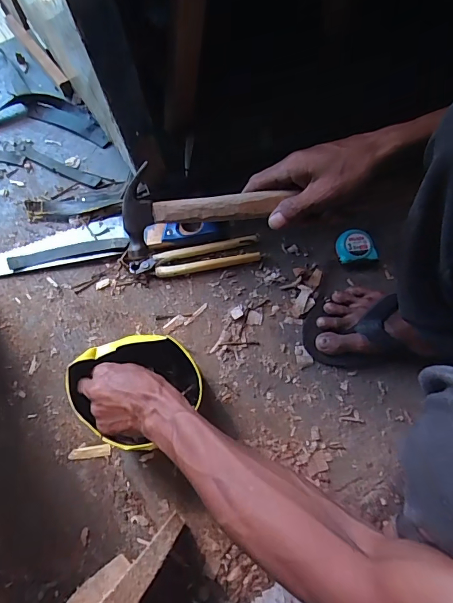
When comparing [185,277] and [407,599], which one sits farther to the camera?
[185,277]

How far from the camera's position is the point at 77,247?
2.263 ft

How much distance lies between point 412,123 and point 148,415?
39.5cm

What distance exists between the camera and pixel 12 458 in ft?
1.980

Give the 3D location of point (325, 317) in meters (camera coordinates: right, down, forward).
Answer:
(0.150, 0.021, 0.655)

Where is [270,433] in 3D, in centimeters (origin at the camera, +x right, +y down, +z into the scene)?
(6.0, 18.6, 62.5)

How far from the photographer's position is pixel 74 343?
65.9cm

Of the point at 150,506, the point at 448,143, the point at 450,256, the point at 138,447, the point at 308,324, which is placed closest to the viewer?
the point at 448,143

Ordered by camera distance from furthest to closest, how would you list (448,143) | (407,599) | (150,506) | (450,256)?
(150,506) > (450,256) > (448,143) > (407,599)

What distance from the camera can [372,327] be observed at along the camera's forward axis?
24.27 inches

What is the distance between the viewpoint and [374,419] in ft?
2.073

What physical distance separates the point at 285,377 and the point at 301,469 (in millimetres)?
123

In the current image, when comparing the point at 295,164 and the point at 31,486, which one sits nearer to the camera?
the point at 295,164

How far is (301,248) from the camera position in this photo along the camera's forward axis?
27.94 inches

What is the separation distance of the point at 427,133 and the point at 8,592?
2.413 feet

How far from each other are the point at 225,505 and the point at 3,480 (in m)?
0.402

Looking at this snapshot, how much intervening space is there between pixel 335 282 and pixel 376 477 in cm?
28.4

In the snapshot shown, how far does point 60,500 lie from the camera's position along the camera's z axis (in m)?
0.595

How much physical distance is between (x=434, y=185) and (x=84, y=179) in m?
0.616

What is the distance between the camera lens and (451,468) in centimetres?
23.4

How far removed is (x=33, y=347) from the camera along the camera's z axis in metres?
0.656

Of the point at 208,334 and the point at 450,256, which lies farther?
the point at 208,334

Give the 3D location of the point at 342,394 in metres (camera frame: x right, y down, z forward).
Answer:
(0.168, 0.133, 0.641)
